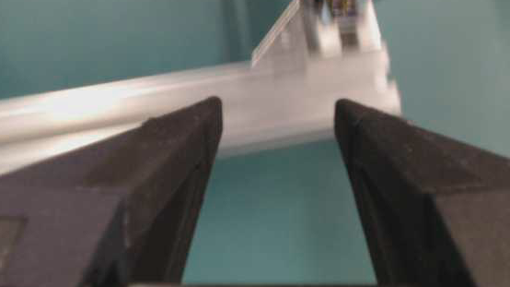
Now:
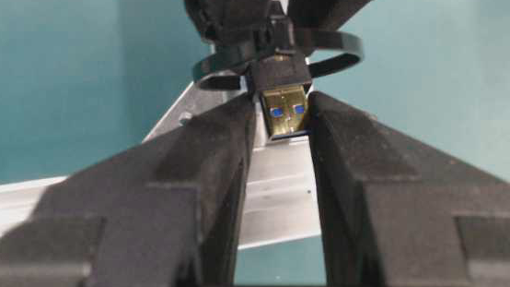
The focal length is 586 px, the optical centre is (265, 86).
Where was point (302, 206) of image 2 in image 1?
[372, 90]
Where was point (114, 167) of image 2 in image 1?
on the gripper
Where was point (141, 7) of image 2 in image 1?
out of view
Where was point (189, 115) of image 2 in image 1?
[287, 35]
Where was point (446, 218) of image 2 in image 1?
on the gripper
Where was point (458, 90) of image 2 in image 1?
[481, 29]
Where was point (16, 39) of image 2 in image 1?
[160, 3]
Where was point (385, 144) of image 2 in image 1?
on the gripper
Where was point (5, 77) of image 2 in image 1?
[154, 28]
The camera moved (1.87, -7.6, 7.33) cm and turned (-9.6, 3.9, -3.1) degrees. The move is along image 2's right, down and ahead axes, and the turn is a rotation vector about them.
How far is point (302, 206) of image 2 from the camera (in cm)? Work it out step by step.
In image 1: (372, 90)
Lens distortion: small
Without the rotation = (372, 90) rotated by (9.6, -3.9, 3.1) degrees = (334, -4)
Parallax in y = -4 - 206 = -210 px
Pixels from centre = -4 - 86 = -90 px
Depth = (focal length × move down - pixels from centre × move ahead) / parallax = (586 × (-7.6) - (-90) × 7.33) / (-210) = (-4453.6 - (-659.7)) / (-210) = -3793.9 / (-210) = 18.1 cm
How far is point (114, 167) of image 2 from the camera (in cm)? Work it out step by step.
In image 1: it moves with the camera, so can't triangulate
Depth by eye ≈ 9.5 cm
